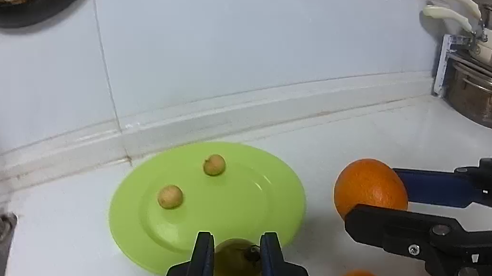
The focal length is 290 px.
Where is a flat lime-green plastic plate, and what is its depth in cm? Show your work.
Location: (273, 205)
Edge pixels: (108, 224), (299, 179)
Apparent span = sqrt((299 - 108)**2 + (224 - 179)**2) = 196 px
Physical span ~ 22.1 cm
Depth = focal length * physical span / apparent span = 290 * 22.1 / 196 = 32.7 cm
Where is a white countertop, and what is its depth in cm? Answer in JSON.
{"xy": [359, 138], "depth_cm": 44.7}
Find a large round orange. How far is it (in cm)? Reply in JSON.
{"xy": [369, 188], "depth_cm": 12.2}
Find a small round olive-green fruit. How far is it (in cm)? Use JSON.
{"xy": [235, 270], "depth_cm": 11.6}
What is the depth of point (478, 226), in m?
0.271
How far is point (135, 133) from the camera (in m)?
0.406
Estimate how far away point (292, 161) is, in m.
0.402
